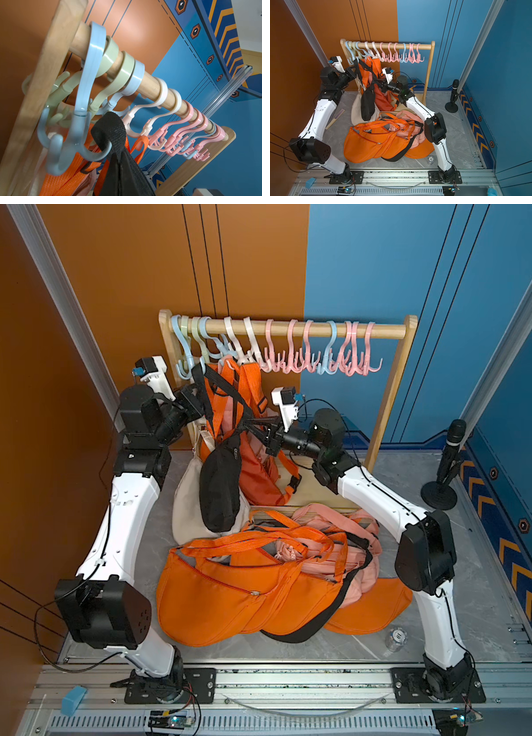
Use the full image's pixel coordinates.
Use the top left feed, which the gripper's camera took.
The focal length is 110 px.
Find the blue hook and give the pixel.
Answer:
(91, 155)

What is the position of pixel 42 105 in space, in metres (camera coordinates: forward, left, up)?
(0.097, 0.084, -0.007)

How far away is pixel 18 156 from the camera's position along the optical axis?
0.353 feet

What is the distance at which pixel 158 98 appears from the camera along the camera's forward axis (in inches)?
6.60

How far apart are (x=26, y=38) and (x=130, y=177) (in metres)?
0.315

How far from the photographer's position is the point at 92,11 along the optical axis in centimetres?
24.5

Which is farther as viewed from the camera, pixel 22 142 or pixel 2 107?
pixel 2 107

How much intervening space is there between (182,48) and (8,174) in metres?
0.527

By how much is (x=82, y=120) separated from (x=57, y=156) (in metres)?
0.035

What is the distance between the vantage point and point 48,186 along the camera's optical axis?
5.65 inches

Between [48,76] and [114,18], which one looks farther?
[114,18]

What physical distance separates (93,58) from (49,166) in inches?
3.68

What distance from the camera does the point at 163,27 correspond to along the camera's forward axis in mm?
352

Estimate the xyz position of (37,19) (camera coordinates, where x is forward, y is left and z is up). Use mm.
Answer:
(207, 195, 154)

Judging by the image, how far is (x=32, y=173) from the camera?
0.133m

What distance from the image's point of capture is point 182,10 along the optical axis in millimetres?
354

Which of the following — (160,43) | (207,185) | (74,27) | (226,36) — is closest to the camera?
(74,27)

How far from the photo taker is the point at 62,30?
3.01 inches
